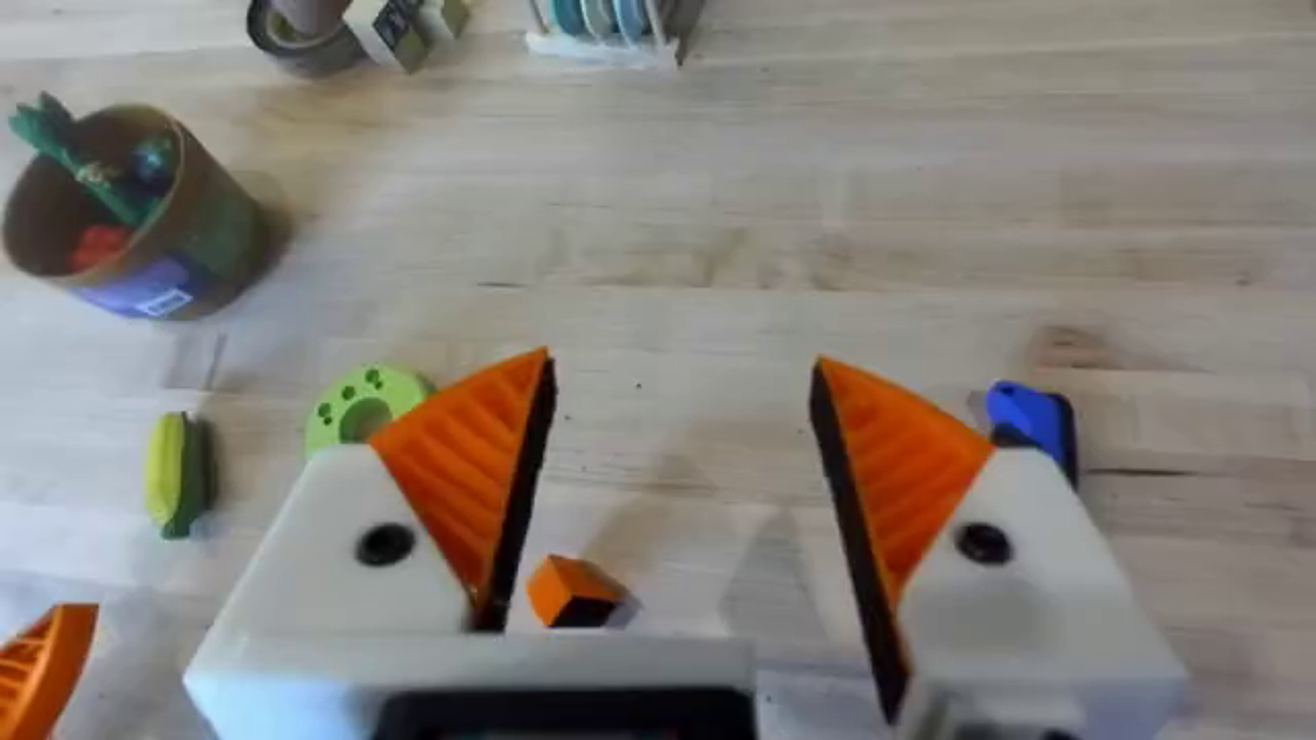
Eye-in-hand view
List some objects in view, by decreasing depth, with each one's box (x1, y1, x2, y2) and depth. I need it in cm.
1. black tape roll: [247, 0, 366, 78]; 62.3 cm
2. white dish rack: [526, 0, 703, 70]; 55.2 cm
3. red toy vegetable: [70, 224, 132, 273]; 52.6 cm
4. brown cup: [4, 105, 267, 321]; 51.9 cm
5. green toy vegetable: [8, 92, 154, 228]; 50.4 cm
6. green ring: [304, 364, 434, 458]; 49.3 cm
7. green toy vegetable: [146, 413, 216, 539]; 49.2 cm
8. orange cube: [526, 555, 625, 627]; 39.8 cm
9. blue plastic object: [985, 380, 1077, 485]; 38.8 cm

